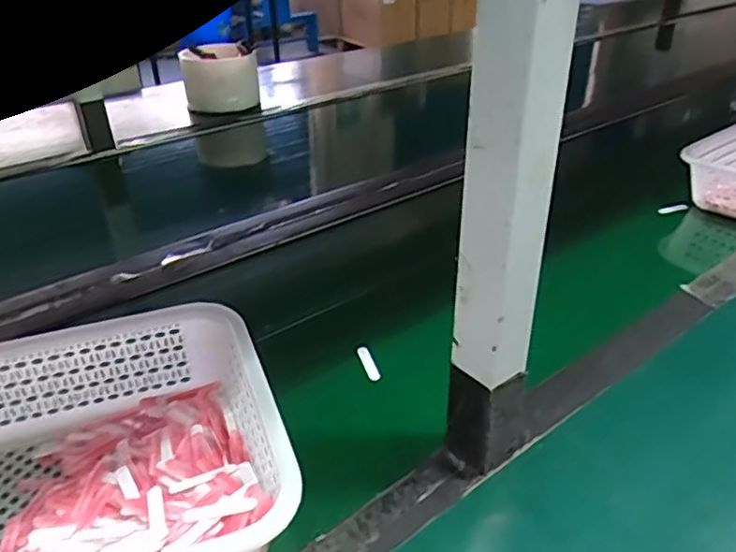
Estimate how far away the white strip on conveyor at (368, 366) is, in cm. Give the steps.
Edges: (360, 346), (377, 381)
Physical size: about 3.9 cm
Size in pixels = sqrt((377 - 360)^2 + (381 - 346)^2) = 39 px
Focal length: about 630 px
Distance = focal length * physical size / size in pixels = 630 * 3.9 / 39 = 63.0 cm
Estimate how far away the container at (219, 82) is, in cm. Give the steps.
Edges: (182, 78), (258, 78)
Physical size: about 16.7 cm
Size in pixels = 258 - 182 = 76 px
Distance = focal length * physical size / size in pixels = 630 * 16.7 / 76 = 138.4 cm
